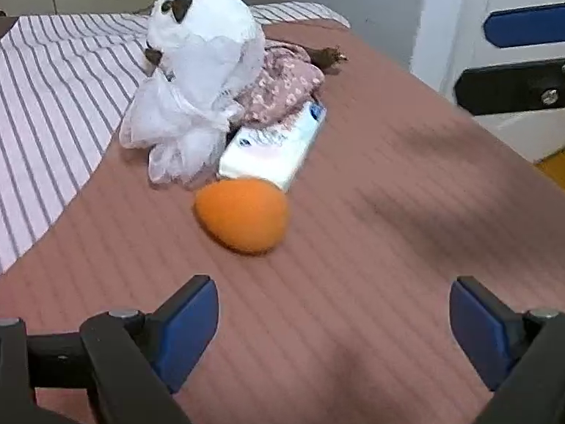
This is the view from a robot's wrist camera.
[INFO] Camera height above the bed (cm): 23.3
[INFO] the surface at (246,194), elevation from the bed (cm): 3.0
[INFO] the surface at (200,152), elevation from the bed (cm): 2.4
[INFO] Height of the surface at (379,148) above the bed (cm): 0.0
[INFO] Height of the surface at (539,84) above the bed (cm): 14.1
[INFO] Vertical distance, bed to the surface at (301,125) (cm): 2.2
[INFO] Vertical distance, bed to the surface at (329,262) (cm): 0.0
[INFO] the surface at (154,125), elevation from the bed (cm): 3.9
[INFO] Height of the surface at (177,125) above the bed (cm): 4.1
